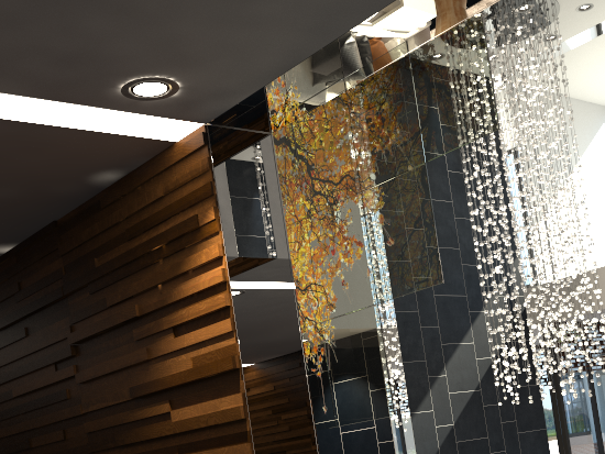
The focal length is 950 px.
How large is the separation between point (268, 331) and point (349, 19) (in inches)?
47.1

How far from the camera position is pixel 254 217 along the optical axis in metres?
3.76

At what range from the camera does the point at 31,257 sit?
16.1 feet

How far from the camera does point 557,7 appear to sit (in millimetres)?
10696

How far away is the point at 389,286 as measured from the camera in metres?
4.68

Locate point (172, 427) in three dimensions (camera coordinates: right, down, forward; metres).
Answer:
(-0.53, 0.81, 3.82)

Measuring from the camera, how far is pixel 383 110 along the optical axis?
4.78 metres

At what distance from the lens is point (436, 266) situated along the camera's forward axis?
445 centimetres

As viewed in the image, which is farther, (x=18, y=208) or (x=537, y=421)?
(x=537, y=421)

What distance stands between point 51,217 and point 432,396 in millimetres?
6466

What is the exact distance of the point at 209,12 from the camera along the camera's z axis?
292 cm

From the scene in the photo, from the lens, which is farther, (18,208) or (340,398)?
(340,398)

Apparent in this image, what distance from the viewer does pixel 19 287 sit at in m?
5.02

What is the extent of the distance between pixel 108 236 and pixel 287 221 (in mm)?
1283

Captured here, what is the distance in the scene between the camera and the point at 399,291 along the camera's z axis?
4622 millimetres

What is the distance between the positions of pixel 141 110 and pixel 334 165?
1671 millimetres

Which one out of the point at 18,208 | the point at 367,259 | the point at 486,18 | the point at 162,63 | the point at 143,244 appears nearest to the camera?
the point at 162,63

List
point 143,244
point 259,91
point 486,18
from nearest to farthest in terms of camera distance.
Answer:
point 259,91 → point 143,244 → point 486,18

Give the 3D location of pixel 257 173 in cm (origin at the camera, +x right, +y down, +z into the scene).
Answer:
(-17, -20, 383)

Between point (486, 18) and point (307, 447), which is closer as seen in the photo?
point (307, 447)

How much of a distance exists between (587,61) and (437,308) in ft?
12.9

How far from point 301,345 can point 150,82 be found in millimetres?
1098

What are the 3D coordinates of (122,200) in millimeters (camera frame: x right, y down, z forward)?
(-757, -97, 4208)
